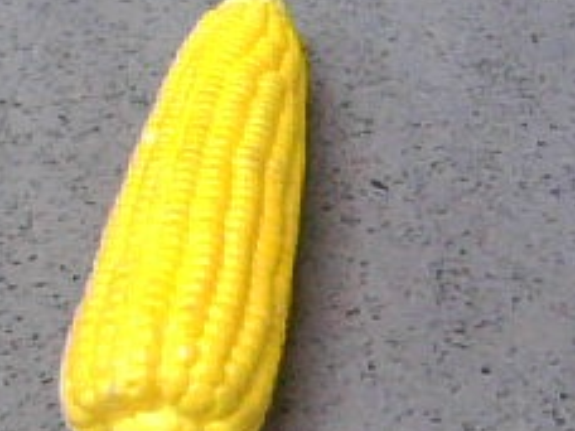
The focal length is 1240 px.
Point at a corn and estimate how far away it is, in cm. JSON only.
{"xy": [175, 349], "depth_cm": 27.8}
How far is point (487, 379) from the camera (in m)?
0.33
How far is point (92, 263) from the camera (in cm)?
35.7
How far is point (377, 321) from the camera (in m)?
0.34
